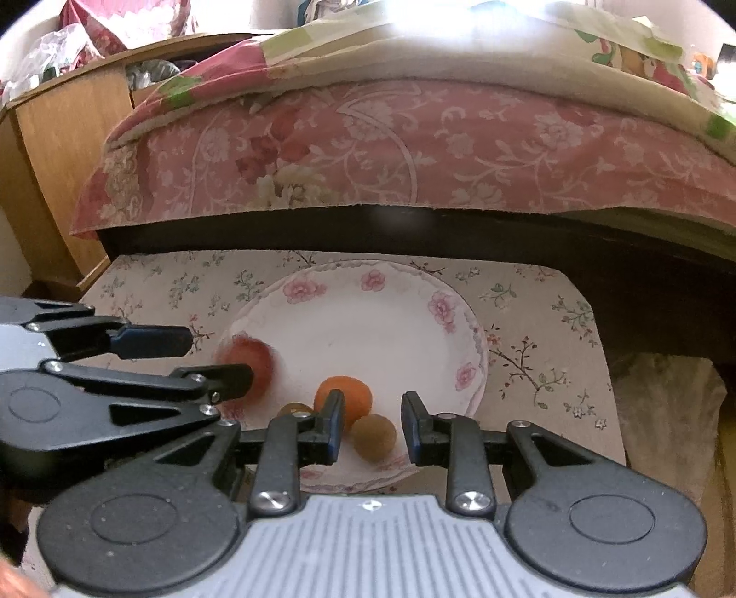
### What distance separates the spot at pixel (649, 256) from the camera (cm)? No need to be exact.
26

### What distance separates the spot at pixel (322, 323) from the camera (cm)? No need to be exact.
27

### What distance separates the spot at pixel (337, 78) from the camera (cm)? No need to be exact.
25

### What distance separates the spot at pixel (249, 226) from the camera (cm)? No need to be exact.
34

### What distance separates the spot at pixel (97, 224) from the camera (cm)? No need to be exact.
36

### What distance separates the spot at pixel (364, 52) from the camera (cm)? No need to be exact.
22

